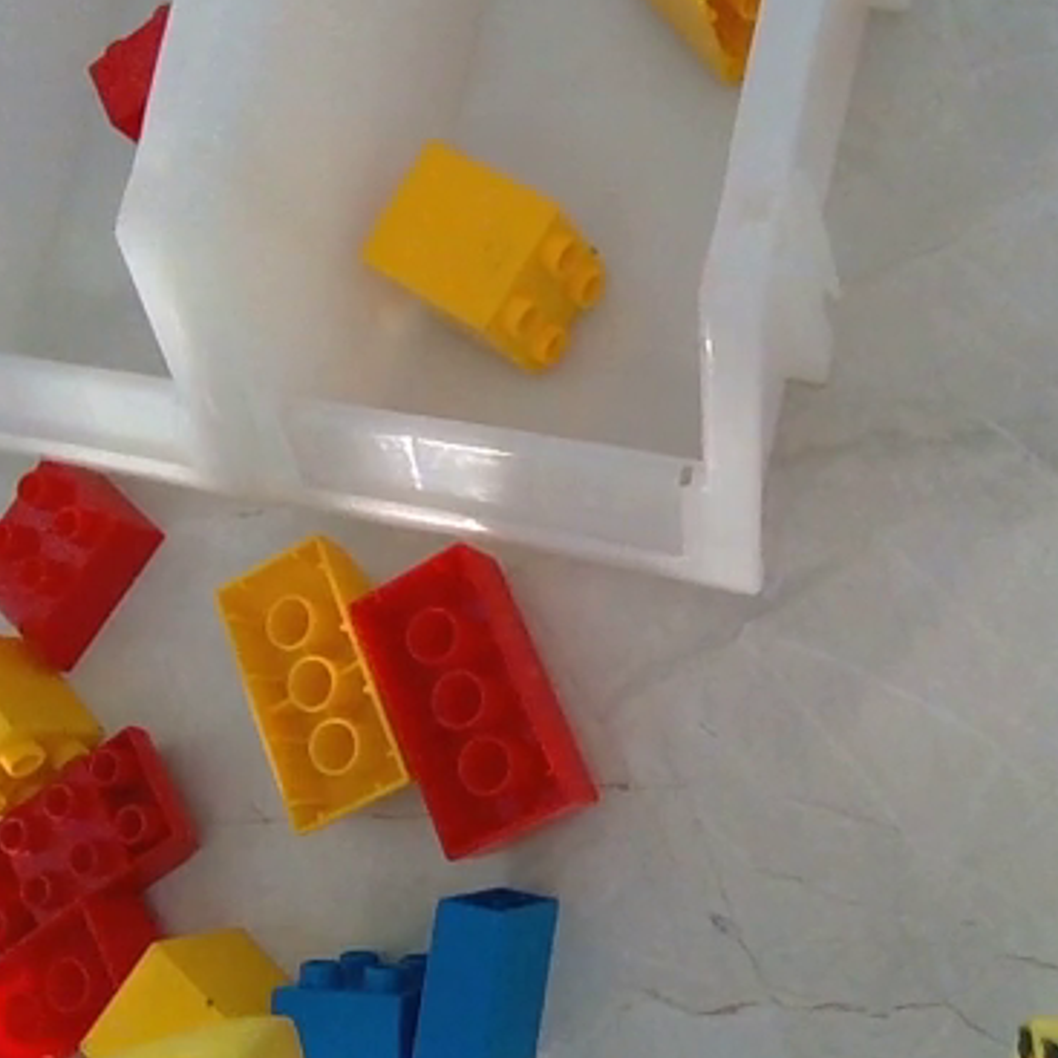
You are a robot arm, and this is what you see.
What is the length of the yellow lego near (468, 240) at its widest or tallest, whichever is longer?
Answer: roughly 5 cm
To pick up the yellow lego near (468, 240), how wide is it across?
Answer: roughly 3 cm
